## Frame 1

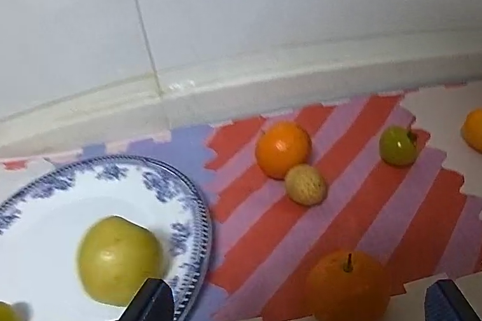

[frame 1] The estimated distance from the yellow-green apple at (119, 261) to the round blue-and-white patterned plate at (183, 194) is 8 centimeters.
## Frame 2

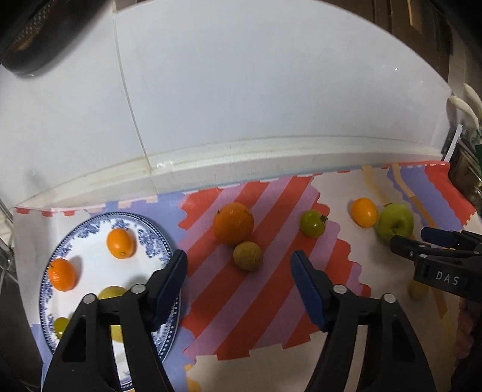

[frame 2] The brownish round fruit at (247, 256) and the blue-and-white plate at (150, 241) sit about 10 centimeters from each other.
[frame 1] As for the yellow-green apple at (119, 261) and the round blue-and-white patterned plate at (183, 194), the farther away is the round blue-and-white patterned plate.
